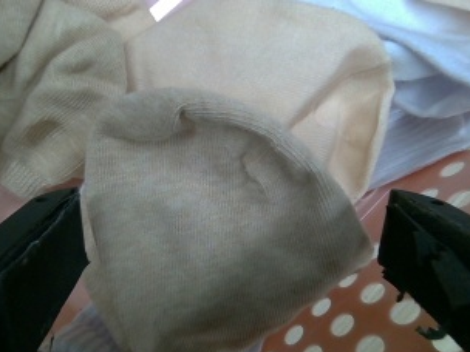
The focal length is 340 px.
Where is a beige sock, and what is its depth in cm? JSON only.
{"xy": [283, 54], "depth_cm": 11.2}
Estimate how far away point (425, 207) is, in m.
0.078
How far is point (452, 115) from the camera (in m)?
0.119
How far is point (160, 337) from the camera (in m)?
0.092
